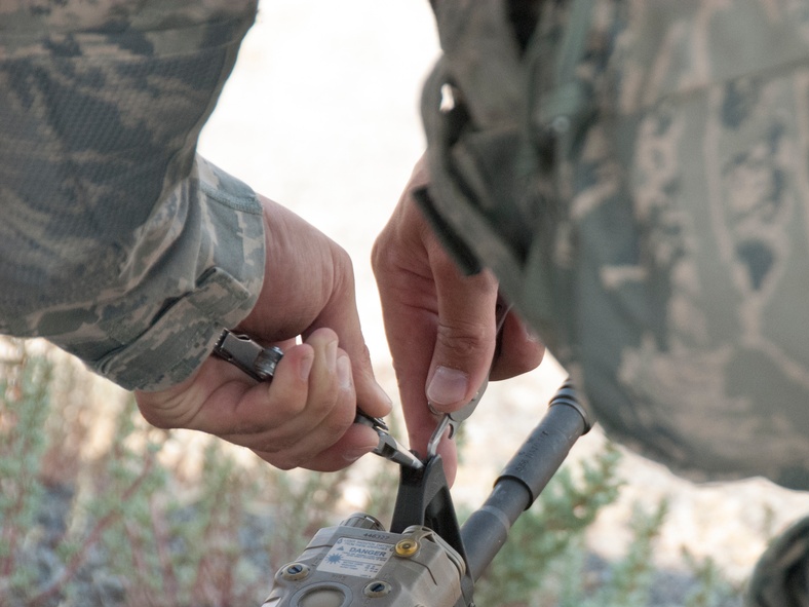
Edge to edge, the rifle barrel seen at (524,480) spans 1.7 centimetres.
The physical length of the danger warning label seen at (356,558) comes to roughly 2.6 centimetres.
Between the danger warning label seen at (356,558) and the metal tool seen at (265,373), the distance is 9.3 centimetres.
